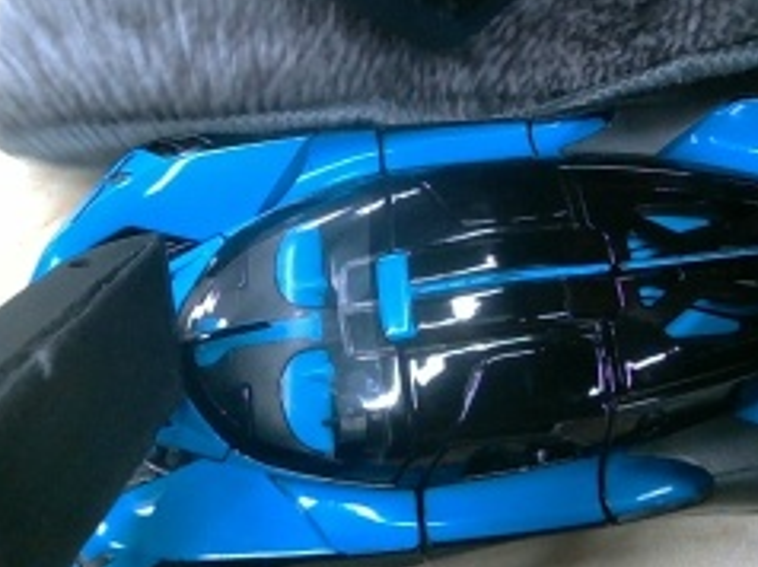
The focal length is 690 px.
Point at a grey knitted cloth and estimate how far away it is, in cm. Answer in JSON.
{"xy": [167, 33], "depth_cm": 10.9}
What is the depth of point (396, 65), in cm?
11.1
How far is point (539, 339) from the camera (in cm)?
8.9
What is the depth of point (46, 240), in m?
0.128
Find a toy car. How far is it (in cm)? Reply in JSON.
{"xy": [507, 307], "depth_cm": 8.9}
